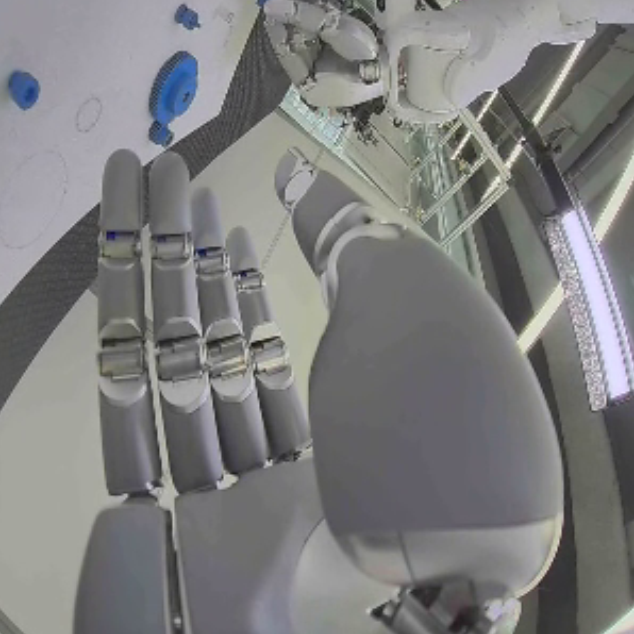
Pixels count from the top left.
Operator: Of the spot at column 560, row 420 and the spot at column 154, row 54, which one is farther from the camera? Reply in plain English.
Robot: The spot at column 560, row 420, by depth.
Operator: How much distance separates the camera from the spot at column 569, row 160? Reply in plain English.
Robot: It's about 237.8 cm away.
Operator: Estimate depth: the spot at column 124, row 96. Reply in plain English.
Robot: Somewhere near 17.6 cm.
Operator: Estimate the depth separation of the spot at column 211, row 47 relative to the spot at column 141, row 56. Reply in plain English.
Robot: 8.5 cm farther.
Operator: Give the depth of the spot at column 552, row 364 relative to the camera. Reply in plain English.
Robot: Around 200.0 cm.
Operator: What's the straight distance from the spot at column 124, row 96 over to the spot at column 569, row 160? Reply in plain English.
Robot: Somewhere around 404.1 cm.
